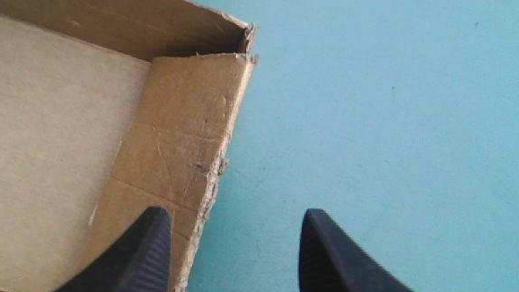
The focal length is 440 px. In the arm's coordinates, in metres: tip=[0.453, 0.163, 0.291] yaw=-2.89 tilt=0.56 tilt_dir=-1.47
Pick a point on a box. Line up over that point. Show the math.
Box: at (33, 134)
Going straight down, the gripper lands at: (203, 220)
Offset right in the picture ≈ -0.115 m
Offset up in the picture ≈ 0.055 m
Picture right, in the arm's axes = (cos(yaw), sin(yaw)) = (cos(-2.89), sin(-2.89)) = (-0.969, -0.249)
Picture up, in the arm's axes = (-sin(yaw), cos(yaw)) = (0.249, -0.969)
Move = offset right · picture right + offset up · picture up = -0.115 · (-0.969, -0.249) + 0.055 · (0.249, -0.969) = (0.125, -0.025) m
Goal = tip + move = (0.453, 0.163) + (0.125, -0.025) = (0.578, 0.138) m
Distance to move = √(0.125² + (-0.025)²) = 0.127 m
Lined up to begin with (within 0.02 m)? 0.127 ≥ 0.02, so no
